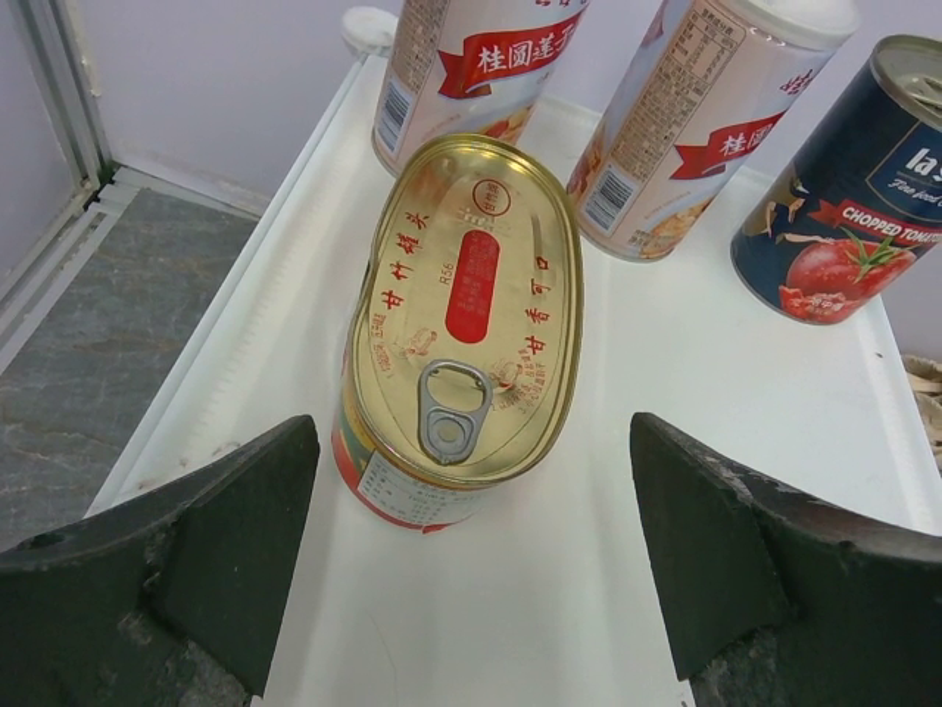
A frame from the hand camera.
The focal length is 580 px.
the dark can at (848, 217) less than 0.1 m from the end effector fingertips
No.

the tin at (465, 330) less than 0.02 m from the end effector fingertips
No.

